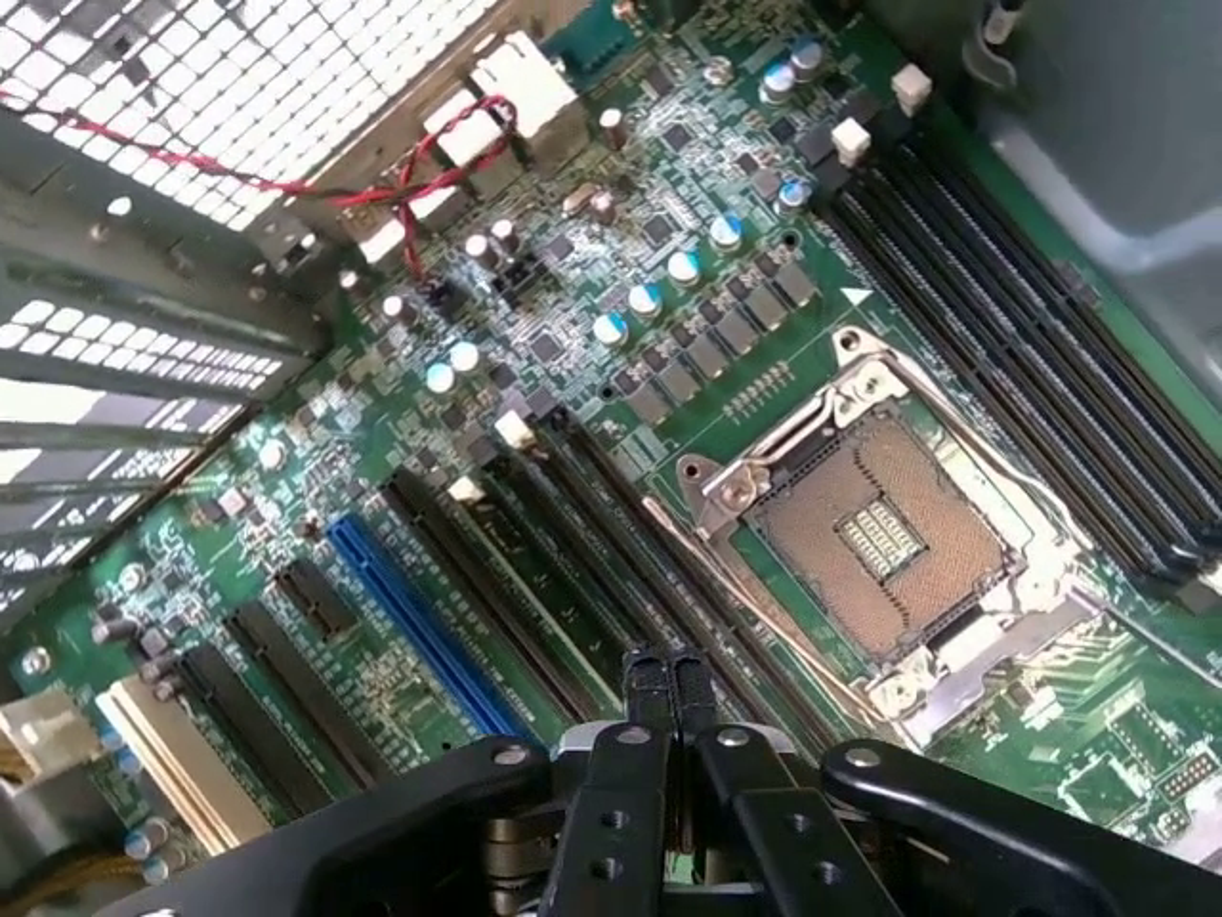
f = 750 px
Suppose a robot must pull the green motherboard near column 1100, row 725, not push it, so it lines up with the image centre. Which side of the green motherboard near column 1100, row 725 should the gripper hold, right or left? left
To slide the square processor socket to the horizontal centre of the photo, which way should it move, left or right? left
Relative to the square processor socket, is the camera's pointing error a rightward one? no
